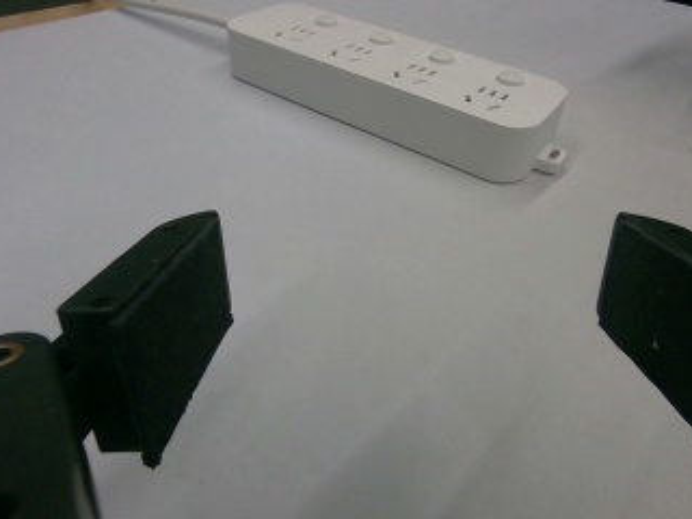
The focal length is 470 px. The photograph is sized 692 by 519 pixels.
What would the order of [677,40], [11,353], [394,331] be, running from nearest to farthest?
[11,353], [394,331], [677,40]

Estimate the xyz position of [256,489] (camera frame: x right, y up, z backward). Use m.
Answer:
(-0.024, -0.062, -0.128)

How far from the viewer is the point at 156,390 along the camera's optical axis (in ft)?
0.253

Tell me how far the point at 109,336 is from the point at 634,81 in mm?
379

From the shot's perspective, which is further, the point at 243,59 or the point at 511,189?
the point at 243,59

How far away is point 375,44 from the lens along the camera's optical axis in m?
0.277

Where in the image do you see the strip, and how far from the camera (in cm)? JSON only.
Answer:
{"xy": [398, 83], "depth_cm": 23.9}

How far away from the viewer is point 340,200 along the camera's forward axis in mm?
220

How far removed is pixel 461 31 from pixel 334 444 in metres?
0.365

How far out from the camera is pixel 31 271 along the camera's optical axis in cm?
18.7

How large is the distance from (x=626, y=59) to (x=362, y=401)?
1.181 ft

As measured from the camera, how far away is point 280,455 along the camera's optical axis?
13.4 cm

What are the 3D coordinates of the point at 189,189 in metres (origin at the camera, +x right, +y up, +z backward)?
(-0.073, 0.033, -0.226)

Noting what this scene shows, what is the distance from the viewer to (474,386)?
0.149 metres

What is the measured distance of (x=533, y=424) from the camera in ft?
0.457

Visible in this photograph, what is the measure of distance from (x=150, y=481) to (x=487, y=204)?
0.563ft

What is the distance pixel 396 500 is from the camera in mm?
125

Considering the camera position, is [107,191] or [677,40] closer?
[107,191]
